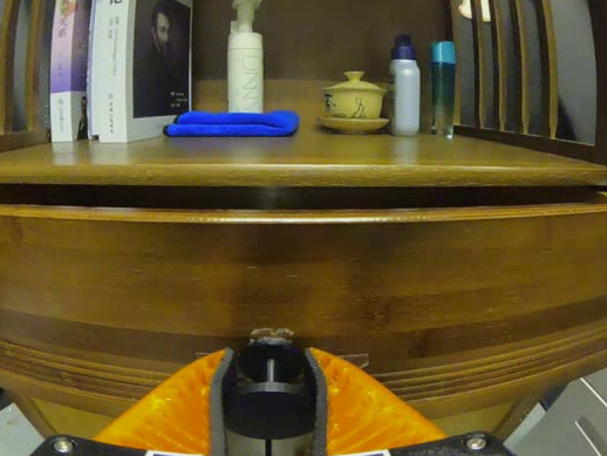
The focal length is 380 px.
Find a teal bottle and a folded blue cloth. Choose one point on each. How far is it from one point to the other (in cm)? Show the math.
Teal bottle: pixel (443, 86), depth ~ 44.1 cm
Folded blue cloth: pixel (233, 124), depth ~ 40.4 cm
Gap across the image ~ 27.4 cm
Depth gap = 44.1 - 40.4 = 3.7 cm
Straight-line distance = sqrt(gap across the image**2 + depth gap**2) = sqrt(27.4**2 + 3.7**2) = 27.6 cm
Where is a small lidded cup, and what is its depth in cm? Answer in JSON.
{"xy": [353, 95], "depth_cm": 41.9}
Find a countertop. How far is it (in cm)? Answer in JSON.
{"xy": [445, 167], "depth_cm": 21.4}
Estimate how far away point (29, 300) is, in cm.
15.8
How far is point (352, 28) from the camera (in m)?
0.515
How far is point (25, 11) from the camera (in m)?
0.315
